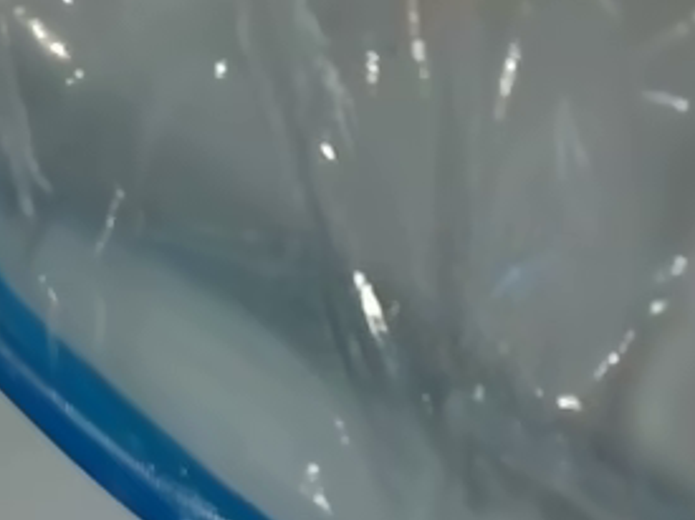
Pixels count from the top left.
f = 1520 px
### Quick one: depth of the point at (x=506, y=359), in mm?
Close to 179 millimetres.

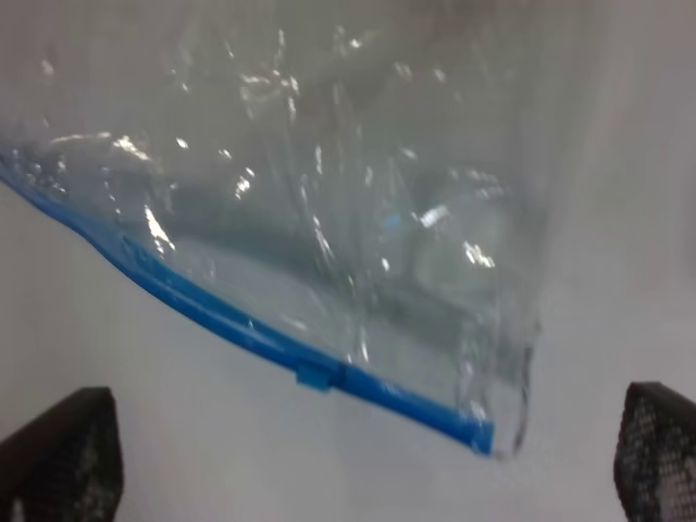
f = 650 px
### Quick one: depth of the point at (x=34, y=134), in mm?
Close to 318 millimetres.

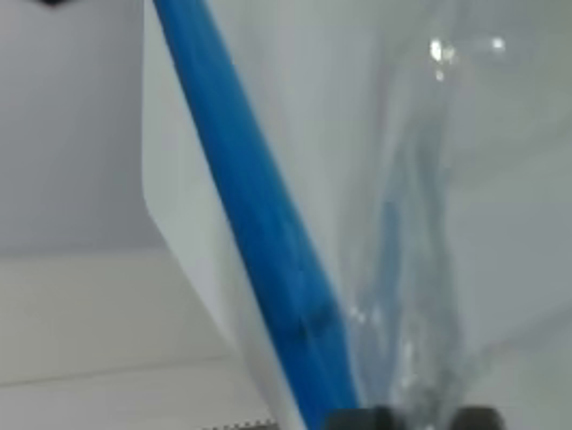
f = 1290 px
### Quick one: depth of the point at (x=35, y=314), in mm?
Close to 1634 millimetres.

